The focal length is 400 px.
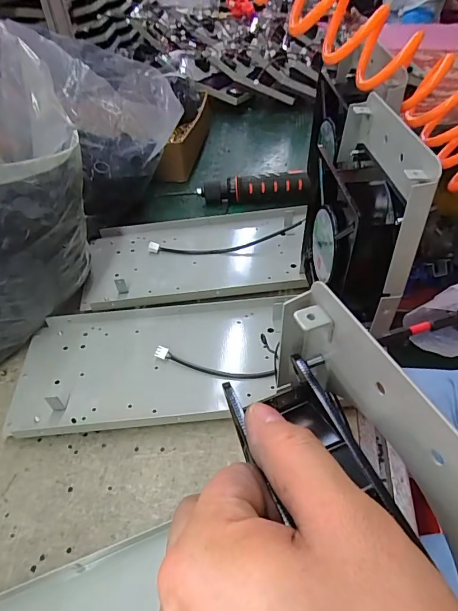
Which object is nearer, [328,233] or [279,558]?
[279,558]

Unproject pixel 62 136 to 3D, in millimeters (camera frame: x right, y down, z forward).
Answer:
(-161, -161, 403)

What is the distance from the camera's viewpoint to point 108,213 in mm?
621

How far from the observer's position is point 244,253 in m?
0.56

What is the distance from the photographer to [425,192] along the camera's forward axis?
244 mm

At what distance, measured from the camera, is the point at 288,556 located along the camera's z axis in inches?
3.83

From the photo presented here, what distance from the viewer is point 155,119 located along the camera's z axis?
64.6cm

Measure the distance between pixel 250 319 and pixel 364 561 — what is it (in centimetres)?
38.7

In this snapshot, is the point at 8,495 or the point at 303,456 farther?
the point at 8,495

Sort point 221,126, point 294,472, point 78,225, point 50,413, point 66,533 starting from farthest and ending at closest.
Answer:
point 221,126
point 78,225
point 50,413
point 66,533
point 294,472

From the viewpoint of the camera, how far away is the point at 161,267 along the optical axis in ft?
1.83

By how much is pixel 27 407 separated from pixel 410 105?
1.502 ft

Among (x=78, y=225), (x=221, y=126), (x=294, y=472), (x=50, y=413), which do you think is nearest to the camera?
(x=294, y=472)

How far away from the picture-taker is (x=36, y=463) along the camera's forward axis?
36.9 centimetres

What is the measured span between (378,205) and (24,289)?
347mm

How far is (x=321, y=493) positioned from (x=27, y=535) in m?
0.32

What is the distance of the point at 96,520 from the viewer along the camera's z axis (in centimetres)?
32.8

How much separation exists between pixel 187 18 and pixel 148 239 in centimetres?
79.8

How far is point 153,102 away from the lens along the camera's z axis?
24.64 inches

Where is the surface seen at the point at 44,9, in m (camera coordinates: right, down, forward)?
(-0.422, -0.670, 0.979)

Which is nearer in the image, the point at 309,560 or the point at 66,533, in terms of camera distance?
the point at 309,560

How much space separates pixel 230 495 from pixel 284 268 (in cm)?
43.8

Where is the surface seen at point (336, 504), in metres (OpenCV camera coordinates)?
(0.030, 0.056, 0.110)
